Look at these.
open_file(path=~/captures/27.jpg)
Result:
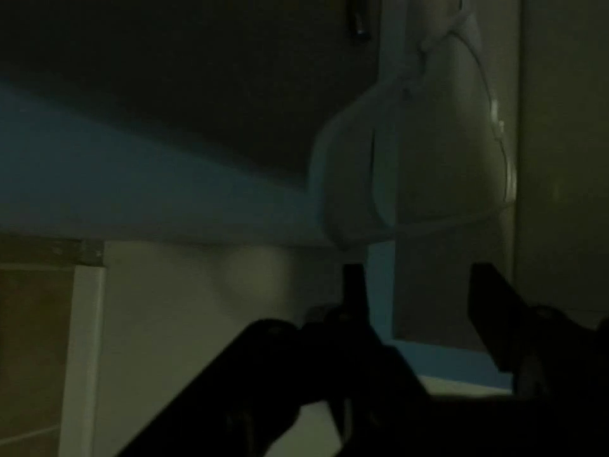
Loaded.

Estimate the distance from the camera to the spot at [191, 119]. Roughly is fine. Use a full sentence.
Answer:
Measured from the camera, the spot at [191, 119] is 5 inches away.
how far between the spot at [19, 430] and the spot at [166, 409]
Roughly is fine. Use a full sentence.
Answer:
From the spot at [19, 430] to the spot at [166, 409] it is 37 inches.
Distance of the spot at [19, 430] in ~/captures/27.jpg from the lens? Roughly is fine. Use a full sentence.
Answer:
Measured from the camera, the spot at [19, 430] in ~/captures/27.jpg is 33 inches away.
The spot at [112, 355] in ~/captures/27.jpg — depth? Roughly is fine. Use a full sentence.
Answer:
From the lens, the spot at [112, 355] in ~/captures/27.jpg is about 35 inches away.
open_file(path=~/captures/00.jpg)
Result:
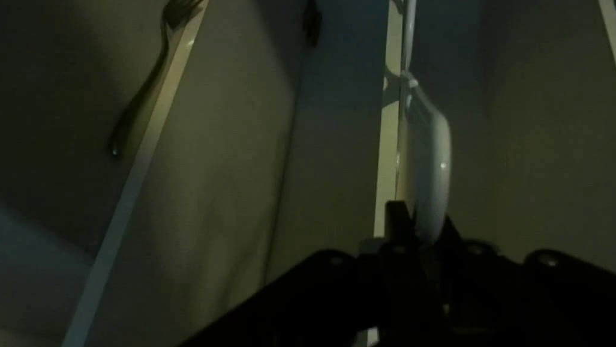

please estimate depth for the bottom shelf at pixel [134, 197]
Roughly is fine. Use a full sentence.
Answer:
The range from the camera to the bottom shelf at pixel [134, 197] is 13 inches.
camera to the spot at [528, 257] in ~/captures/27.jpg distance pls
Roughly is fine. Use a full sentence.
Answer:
Along the camera's viewing axis, the spot at [528, 257] in ~/captures/27.jpg is 21 inches out.
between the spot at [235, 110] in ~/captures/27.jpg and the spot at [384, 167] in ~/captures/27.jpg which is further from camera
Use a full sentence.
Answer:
Checking the spot at [235, 110] in ~/captures/27.jpg against the spot at [384, 167] in ~/captures/27.jpg, the farther from the camera turns out to be the spot at [384, 167] in ~/captures/27.jpg.
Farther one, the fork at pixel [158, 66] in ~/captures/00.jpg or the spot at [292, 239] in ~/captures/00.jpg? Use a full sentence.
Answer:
Ranking the fork at pixel [158, 66] in ~/captures/00.jpg and the spot at [292, 239] in ~/captures/00.jpg by depth, the farther comes out as the spot at [292, 239] in ~/captures/00.jpg.
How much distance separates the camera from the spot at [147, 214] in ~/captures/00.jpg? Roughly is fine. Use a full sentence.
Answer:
The distance between the lens and the spot at [147, 214] in ~/captures/00.jpg is 13 inches.
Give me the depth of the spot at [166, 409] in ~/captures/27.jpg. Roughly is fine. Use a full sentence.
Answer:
The spot at [166, 409] in ~/captures/27.jpg is at a depth of 4 inches.
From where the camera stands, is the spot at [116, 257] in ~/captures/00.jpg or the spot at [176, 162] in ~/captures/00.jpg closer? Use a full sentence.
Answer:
Measured from the camera, the closer of the spot at [116, 257] in ~/captures/00.jpg and the spot at [176, 162] in ~/captures/00.jpg is the spot at [116, 257] in ~/captures/00.jpg.
